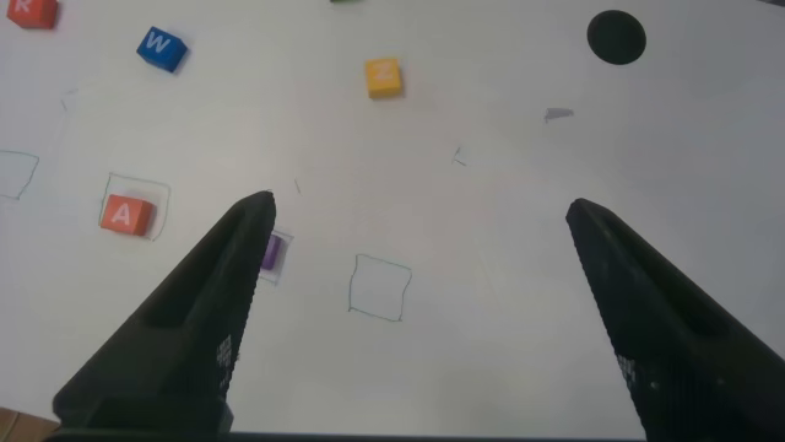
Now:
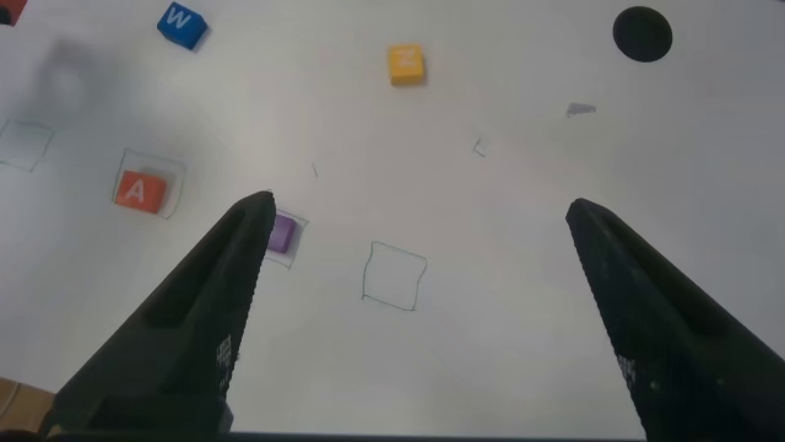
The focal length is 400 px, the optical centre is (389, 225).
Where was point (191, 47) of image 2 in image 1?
[172, 69]
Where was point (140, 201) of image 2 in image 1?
[126, 225]
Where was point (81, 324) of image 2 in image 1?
[72, 348]
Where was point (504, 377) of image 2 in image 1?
[493, 383]
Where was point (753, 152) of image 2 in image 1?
[731, 149]
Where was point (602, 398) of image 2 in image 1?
[591, 400]
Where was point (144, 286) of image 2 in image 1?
[133, 308]
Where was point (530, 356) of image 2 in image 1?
[518, 361]
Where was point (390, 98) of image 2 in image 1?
[369, 112]
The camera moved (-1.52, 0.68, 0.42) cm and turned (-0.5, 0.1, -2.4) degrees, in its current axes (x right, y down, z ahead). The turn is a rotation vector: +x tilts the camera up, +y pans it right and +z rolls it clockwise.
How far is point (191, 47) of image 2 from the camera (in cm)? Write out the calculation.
In image 1: (172, 69)
Lens distortion: small
Without the rotation = (172, 69) rotated by (0.5, -0.1, 2.4) degrees = (177, 56)
Disparity in x = 177 - 191 = -14 px
Pixels from centre = 177 - 389 = -212 px
Depth = (focal length * move right - pixels from centre * move ahead) / disparity = (400 * (-1.52) - (-212) * 0.42) / (-14) = (-608 - (-89.04)) / (-14) = -518.96 / (-14) = 37.1 cm
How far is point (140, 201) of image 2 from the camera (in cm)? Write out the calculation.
In image 1: (126, 225)
Lens distortion: small
Without the rotation = (126, 225) rotated by (0.5, -0.1, 2.4) degrees = (125, 210)
Disparity in x = 125 - 140 = -15 px
Pixels from centre = 125 - 389 = -264 px
Depth = (focal length * move right - pixels from centre * move ahead) / disparity = (400 * (-1.52) - (-264) * 0.42) / (-15) = (-608 - (-110.88)) / (-15) = -497.12 / (-15) = 33.1 cm
